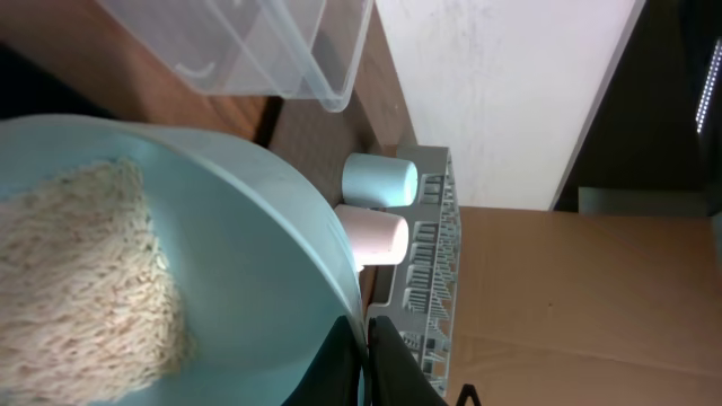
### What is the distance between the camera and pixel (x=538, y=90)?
66.9 cm.

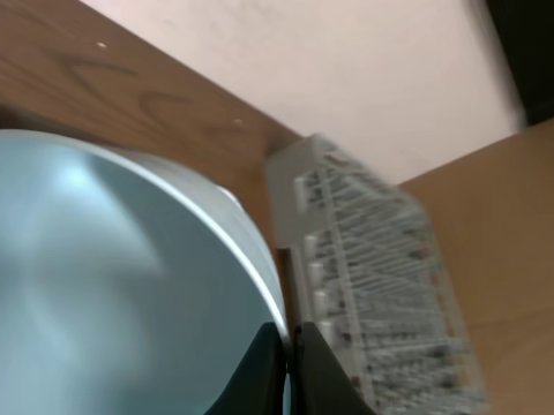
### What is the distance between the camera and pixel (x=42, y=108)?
35.5 cm.

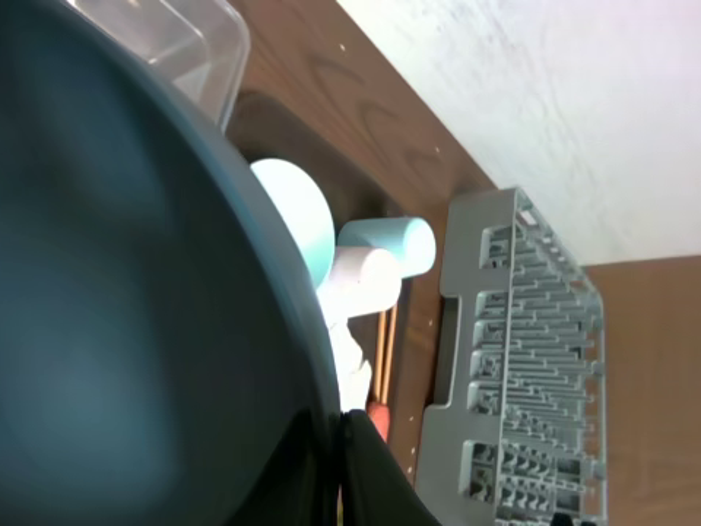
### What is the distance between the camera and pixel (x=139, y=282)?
11.2 cm.

